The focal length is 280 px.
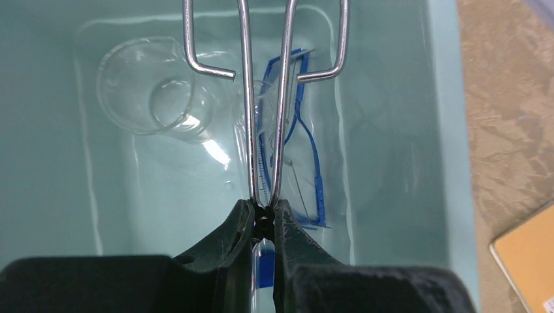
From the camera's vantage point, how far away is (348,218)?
0.24m

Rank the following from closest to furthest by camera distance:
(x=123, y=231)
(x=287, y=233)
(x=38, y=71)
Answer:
(x=287, y=233)
(x=38, y=71)
(x=123, y=231)

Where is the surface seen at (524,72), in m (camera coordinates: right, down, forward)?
(0.226, -0.080, 0.257)

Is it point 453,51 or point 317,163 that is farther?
point 317,163

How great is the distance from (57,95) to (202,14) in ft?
0.31

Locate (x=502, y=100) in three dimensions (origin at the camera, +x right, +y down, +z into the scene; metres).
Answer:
(0.204, -0.055, 0.256)

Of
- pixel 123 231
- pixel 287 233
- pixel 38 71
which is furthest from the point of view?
pixel 123 231

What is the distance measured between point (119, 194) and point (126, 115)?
6.3 cm

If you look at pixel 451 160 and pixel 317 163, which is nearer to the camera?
pixel 451 160

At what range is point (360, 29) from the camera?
0.17 m

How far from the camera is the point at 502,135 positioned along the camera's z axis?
257 millimetres

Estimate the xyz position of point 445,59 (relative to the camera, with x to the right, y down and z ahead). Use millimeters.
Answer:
(63, -39, 108)

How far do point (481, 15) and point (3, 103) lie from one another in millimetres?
348

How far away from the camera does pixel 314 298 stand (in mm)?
30

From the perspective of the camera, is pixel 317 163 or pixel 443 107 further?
pixel 317 163

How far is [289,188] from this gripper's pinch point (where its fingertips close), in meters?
0.09

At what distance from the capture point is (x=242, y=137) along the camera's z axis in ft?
0.77

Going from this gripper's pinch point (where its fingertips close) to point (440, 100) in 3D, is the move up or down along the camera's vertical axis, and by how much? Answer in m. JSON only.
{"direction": "up", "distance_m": 0.048}

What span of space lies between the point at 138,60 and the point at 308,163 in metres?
0.15

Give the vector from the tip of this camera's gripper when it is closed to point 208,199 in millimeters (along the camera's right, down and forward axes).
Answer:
(-53, 9, 88)

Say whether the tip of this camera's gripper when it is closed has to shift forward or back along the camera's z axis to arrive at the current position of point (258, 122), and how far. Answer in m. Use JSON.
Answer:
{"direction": "forward", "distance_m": 0.079}

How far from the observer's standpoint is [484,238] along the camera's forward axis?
0.26 meters

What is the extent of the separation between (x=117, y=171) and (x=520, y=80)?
1.179 ft

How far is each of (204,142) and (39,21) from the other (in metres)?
0.12

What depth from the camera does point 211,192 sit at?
236 millimetres

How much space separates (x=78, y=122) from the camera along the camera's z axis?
0.17 meters

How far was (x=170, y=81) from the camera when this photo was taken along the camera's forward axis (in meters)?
0.23
